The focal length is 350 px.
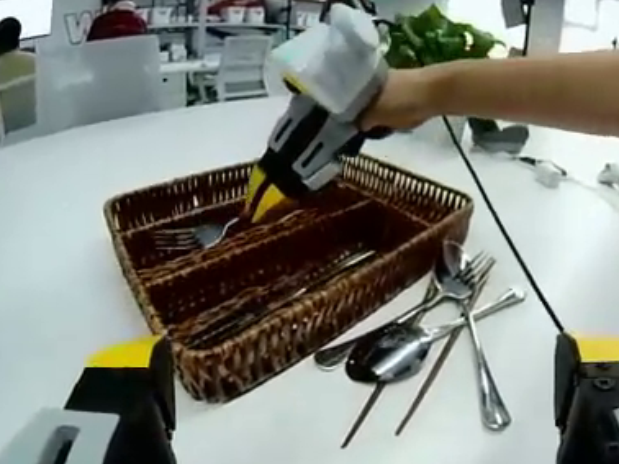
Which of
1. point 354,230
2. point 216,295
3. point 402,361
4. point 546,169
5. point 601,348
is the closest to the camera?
point 601,348

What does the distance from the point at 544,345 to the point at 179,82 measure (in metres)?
2.915

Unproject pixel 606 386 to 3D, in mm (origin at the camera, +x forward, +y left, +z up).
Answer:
(60, -76, -45)

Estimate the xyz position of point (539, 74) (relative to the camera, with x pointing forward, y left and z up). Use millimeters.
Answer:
(215, -186, 125)

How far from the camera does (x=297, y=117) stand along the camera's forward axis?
0.302 meters

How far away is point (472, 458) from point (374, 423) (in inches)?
2.72

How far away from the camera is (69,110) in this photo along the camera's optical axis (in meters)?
0.816

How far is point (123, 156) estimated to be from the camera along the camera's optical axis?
59.3cm

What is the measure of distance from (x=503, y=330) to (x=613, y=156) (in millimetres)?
1120

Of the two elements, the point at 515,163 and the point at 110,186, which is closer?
the point at 110,186

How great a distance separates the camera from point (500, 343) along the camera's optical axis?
0.821 feet

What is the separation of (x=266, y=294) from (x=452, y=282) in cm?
17.1

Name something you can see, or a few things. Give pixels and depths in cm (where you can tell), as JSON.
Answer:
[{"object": "white desk", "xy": [9, 266]}, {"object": "basket", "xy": [287, 282], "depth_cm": 31.3}, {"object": "fork", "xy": [189, 233], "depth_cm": 33.2}]

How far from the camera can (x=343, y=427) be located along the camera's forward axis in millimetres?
197

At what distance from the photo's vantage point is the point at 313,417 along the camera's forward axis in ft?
0.668

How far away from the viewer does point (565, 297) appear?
0.289 m

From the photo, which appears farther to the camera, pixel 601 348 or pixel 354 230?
pixel 354 230

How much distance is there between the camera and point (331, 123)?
282 mm
